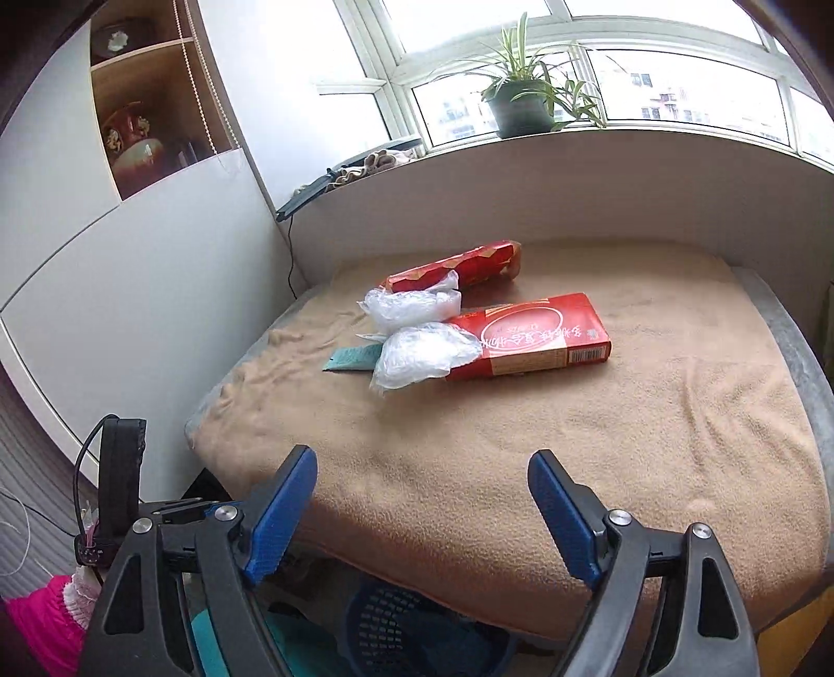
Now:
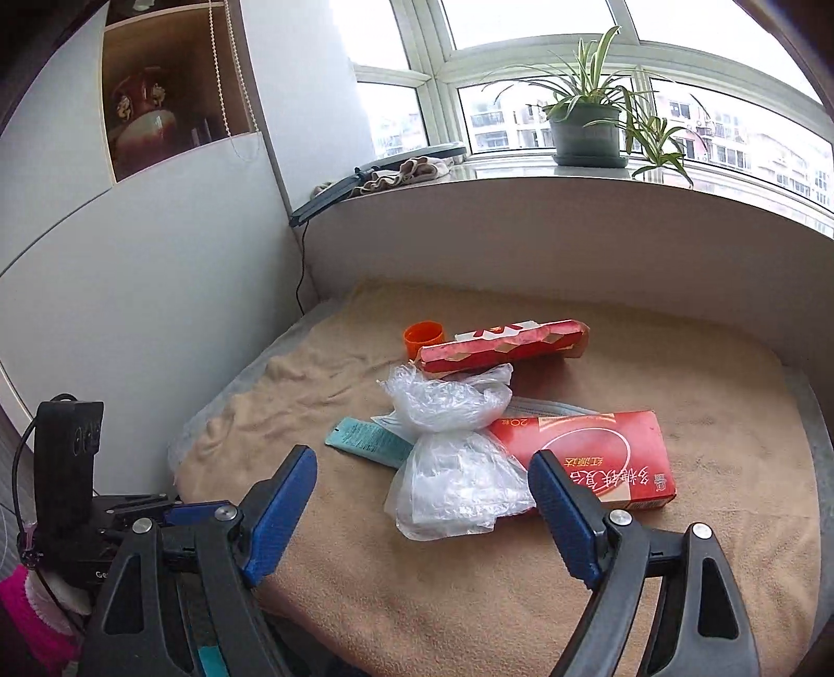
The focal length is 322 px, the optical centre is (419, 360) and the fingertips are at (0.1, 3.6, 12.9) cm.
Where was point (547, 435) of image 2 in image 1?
[492, 318]
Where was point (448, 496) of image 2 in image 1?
[412, 355]
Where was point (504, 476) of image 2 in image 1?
[455, 338]
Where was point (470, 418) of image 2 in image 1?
[426, 308]
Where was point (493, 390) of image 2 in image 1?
[444, 291]
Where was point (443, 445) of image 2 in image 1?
[408, 330]
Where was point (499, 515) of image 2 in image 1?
[454, 366]
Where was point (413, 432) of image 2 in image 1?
[387, 331]
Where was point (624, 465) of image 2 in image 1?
[558, 326]
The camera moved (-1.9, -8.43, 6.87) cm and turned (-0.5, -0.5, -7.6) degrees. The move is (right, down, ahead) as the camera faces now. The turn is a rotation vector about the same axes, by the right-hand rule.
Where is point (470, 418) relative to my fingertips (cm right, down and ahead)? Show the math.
In image 1: (426, 308)
Lens distortion: small
Corrected for the turn = (426, 308) rotated by (0.5, 0.5, 7.6) degrees = (436, 307)
Parallax in y = 307 - 418 = -111 px
Pixels from centre = 307 - 360 = -53 px
Depth = (focal length · move down - pixels from centre · move ahead) / parallax = (322 · (-8.43) - (-53) · 6.87) / (-111) = (-2714.46 - (-364.11)) / (-111) = -2350.35 / (-111) = 21.2 cm
Right of the camera ≈ 3.5 cm
Down from the camera ≈ 3.9 cm
From the fingertips = (right, down, depth) - fingertips = (3.5, 3.9, 21.2) - (0.1, 3.6, 12.9) = (3.4, 0.3, 8.3) cm
Between the fingers? no
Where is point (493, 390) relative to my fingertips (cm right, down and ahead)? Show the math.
In image 1: (444, 291)
Lens distortion: small
Corrected for the turn = (444, 291) rotated by (0.5, 0.5, 7.6) degrees = (456, 292)
Parallax in y = 292 - 390 = -98 px
Pixels from centre = 292 - 360 = -68 px
Depth = (focal length · move down - pixels from centre · move ahead) / parallax = (322 · (-8.43) - (-68) · 6.87) / (-98) = (-2714.46 - (-467.16)) / (-98) = -2247.3 / (-98) = 22.9 cm
Right of the camera ≈ 5.4 cm
Down from the camera ≈ 2.2 cm
From the fingertips = (right, down, depth) - fingertips = (5.4, 2.2, 22.9) - (0.1, 3.6, 12.9) = (5.3, -1.4, 10.0) cm
Between the fingers? no
